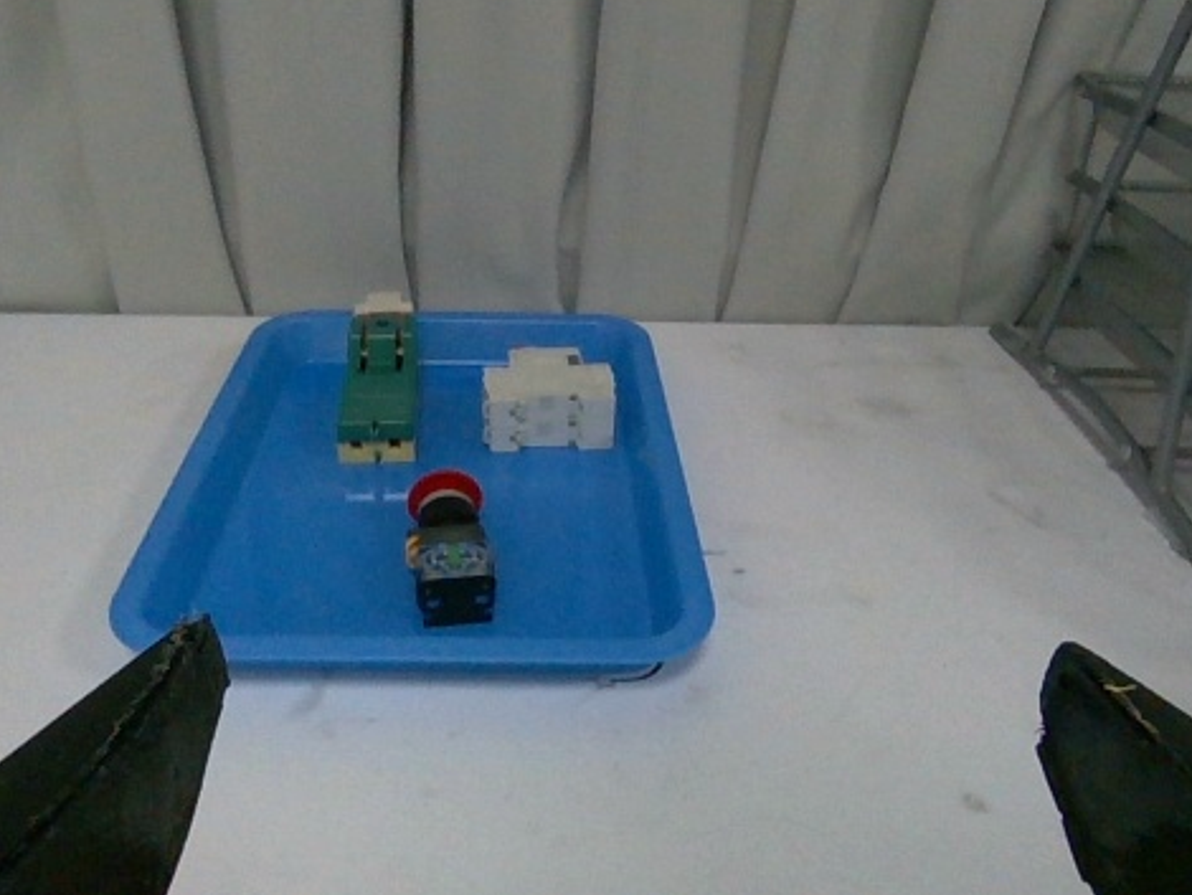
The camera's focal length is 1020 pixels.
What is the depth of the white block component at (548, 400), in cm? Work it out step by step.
Actual span ≈ 7.8 cm
Opposite edges: (483, 400), (615, 400)
Span in the image = 615 - 483 = 132 px
Distance from the camera = focal length × actual span / span in the image = 1020 × 7.8 / 132 = 60.3 cm
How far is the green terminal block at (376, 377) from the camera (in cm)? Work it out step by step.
Actual span ≈ 4.2 cm
Opposite edges: (346, 377), (417, 377)
Span in the image = 417 - 346 = 71 px
Distance from the camera = focal length × actual span / span in the image = 1020 × 4.2 / 71 = 60.3 cm
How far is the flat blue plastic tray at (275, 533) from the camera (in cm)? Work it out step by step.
Actual span ≈ 26.3 cm
Opposite edges: (172, 485), (689, 501)
Span in the image = √((689 - 172)² + (501 - 485)²) = 517 px
Distance from the camera = focal length × actual span / span in the image = 1020 × 26.3 / 517 = 51.9 cm
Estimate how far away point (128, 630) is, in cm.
42.8
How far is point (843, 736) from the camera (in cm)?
42.3
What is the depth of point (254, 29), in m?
0.61
